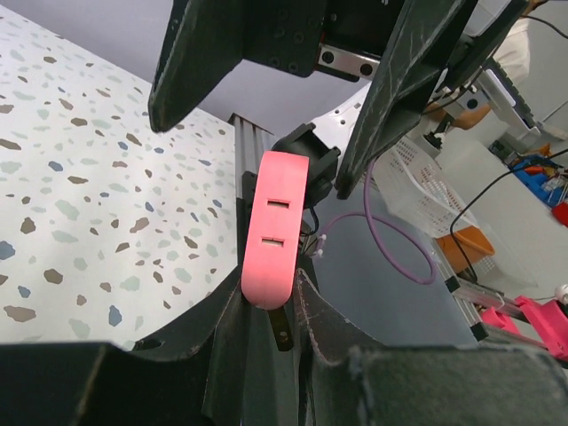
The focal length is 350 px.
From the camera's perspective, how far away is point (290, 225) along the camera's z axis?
112 mm

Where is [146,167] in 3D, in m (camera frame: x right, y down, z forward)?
(-0.189, -0.064, 0.456)

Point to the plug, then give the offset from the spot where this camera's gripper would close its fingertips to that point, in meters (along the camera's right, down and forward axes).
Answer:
[275, 227], offset (0.004, -0.021, -0.037)

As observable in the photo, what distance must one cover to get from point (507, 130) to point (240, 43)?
296.8cm

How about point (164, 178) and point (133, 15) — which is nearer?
point (164, 178)

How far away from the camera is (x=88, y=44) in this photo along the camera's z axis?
0.58 meters

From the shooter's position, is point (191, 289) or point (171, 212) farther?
point (171, 212)

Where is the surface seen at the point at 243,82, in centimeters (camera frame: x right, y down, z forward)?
(-9.0, -26.1, 67.7)

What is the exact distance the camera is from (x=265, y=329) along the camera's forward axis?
38.3 centimetres

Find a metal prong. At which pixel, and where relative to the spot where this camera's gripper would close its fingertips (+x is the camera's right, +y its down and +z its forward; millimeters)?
(280, 327), offset (5, 18, -18)

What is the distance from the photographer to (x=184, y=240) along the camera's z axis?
408 mm

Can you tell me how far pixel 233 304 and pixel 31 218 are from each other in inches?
12.13

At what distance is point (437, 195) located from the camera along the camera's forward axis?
1031 millimetres

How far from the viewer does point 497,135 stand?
2593 millimetres

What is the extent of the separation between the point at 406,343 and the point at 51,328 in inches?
17.81

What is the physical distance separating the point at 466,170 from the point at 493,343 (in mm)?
2310

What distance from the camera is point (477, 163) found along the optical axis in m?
2.62

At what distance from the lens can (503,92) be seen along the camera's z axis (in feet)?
2.04

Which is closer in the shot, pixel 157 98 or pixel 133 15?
pixel 157 98
